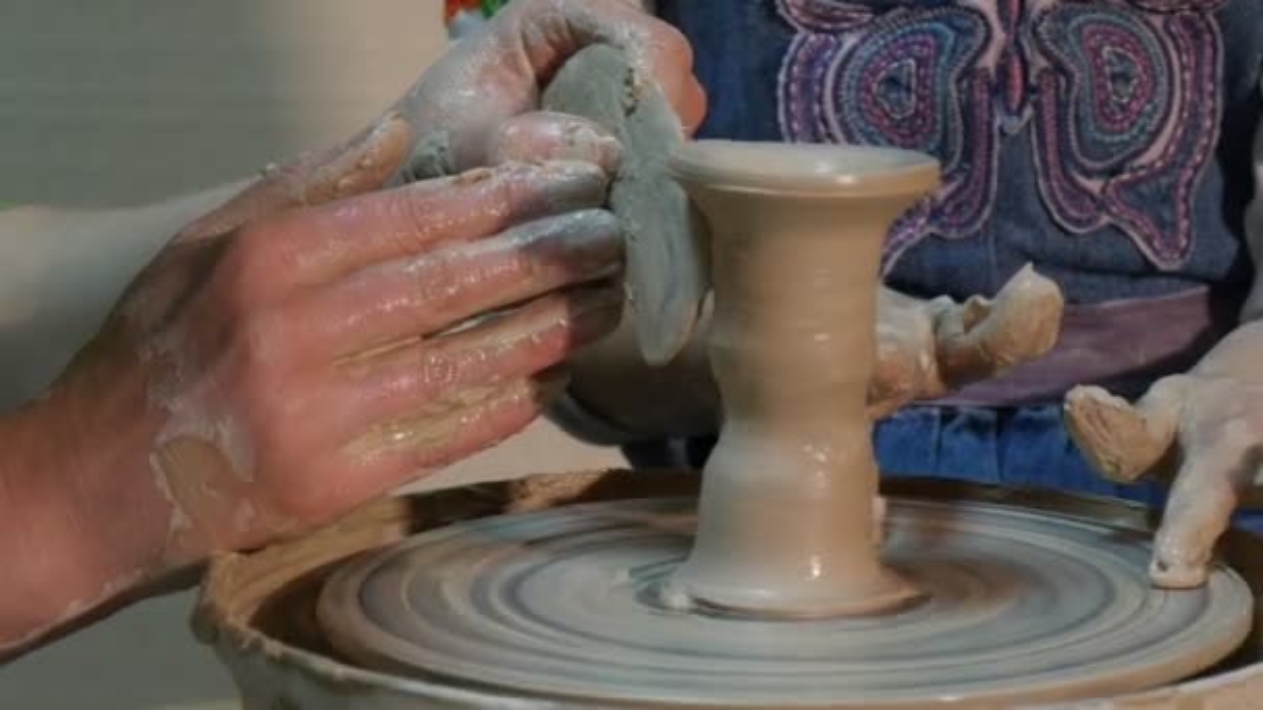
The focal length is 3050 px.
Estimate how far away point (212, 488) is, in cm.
86.6
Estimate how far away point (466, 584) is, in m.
0.843
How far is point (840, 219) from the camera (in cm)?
79.1
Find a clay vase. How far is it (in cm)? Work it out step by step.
Pixel: (792, 374)
Opposite edges: (784, 615), (804, 146)
Span in the image = √((804 - 784)² + (615 - 146)²) = 469 px
True span ≈ 12.5 cm
Depth = focal length × true span / span in the image = 3050 × 12.5 / 469 = 81.3 cm
